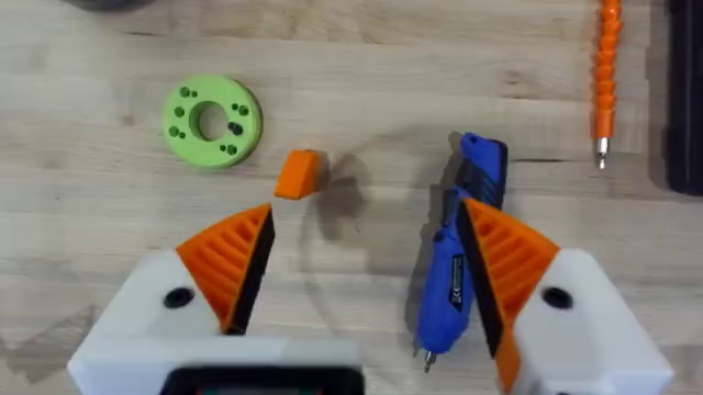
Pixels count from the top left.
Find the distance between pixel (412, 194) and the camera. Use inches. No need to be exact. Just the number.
16
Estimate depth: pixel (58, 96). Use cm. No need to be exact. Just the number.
40
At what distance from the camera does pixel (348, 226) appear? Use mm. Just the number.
399
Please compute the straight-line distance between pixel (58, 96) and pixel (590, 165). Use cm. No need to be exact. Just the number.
53
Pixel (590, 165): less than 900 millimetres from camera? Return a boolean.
True
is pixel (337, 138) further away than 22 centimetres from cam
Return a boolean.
True
